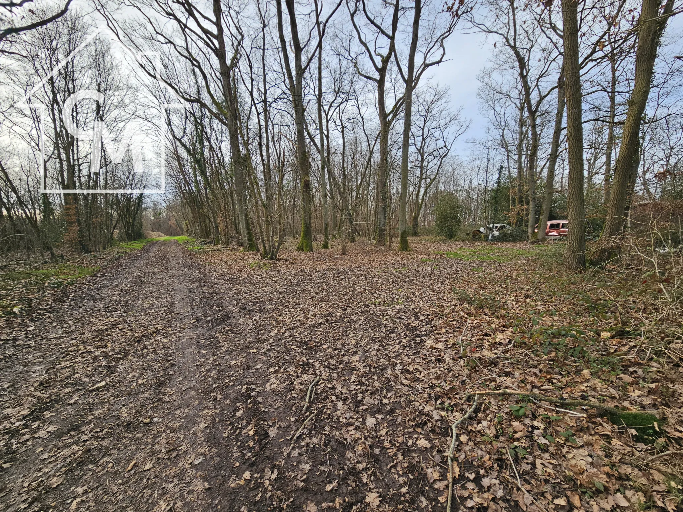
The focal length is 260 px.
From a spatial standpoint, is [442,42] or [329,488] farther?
[442,42]

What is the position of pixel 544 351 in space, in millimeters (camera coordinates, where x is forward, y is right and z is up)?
(3465, 2727, -1291)

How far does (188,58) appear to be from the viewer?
1366 centimetres

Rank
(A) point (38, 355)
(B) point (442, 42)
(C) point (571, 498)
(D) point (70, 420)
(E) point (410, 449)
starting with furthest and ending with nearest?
1. (B) point (442, 42)
2. (A) point (38, 355)
3. (D) point (70, 420)
4. (E) point (410, 449)
5. (C) point (571, 498)

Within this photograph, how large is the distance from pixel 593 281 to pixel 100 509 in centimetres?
791

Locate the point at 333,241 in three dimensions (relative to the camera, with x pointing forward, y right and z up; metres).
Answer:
(19.97, -0.58, 1.10)

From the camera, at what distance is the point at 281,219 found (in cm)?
1112

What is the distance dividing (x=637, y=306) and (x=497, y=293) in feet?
7.05

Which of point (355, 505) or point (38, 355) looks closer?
point (355, 505)

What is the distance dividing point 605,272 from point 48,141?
1089 inches

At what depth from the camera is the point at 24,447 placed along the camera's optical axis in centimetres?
266

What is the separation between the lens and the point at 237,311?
6.16m

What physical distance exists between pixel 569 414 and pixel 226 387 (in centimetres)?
396

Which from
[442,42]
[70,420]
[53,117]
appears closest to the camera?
[70,420]

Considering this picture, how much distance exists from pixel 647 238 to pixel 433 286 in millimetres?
3874

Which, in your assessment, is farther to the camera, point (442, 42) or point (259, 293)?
point (442, 42)

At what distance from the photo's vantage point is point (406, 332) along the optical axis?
464cm

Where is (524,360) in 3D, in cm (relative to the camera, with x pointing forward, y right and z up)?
(343, 244, -139)

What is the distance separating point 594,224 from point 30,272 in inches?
941

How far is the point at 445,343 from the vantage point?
13.5ft

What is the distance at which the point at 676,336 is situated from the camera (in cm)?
307

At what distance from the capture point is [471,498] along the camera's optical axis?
2.06 metres

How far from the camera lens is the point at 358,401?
3.18 meters
